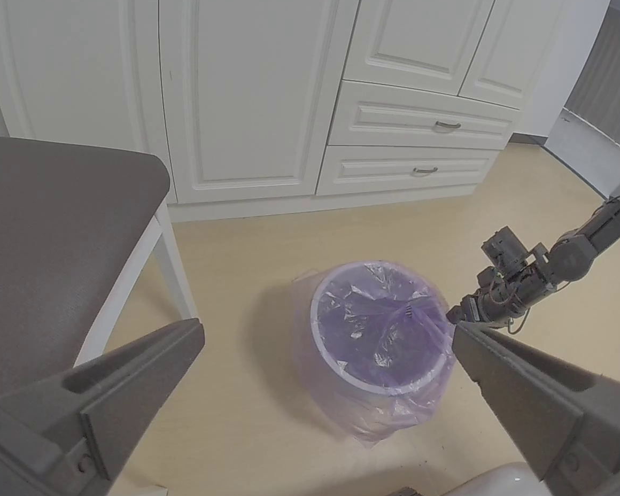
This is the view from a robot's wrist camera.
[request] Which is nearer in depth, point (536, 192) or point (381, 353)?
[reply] point (381, 353)
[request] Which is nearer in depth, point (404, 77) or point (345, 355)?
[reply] point (345, 355)
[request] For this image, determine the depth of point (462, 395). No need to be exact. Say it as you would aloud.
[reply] fifty-eight centimetres
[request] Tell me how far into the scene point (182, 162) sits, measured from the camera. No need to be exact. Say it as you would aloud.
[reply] sixty-two centimetres
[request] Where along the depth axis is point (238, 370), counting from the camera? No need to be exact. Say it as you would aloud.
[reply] fifty-six centimetres
